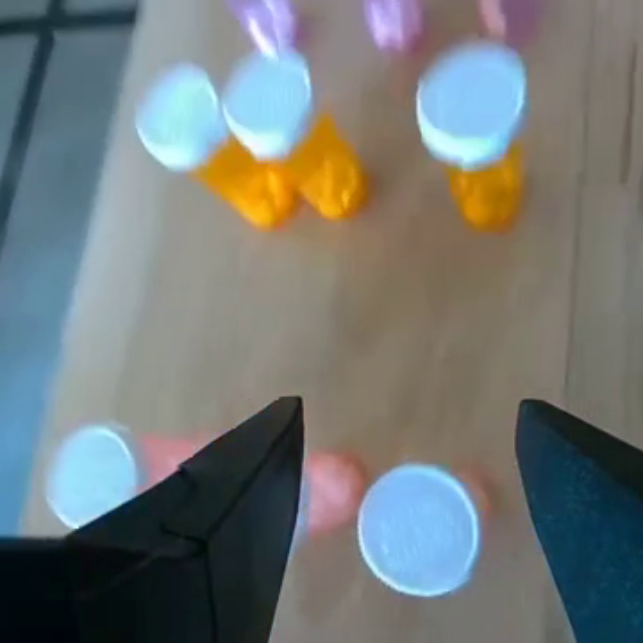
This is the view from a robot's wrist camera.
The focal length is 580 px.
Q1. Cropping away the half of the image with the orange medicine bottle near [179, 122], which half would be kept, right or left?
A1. Right

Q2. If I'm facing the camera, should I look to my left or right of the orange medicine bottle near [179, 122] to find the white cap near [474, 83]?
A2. Left

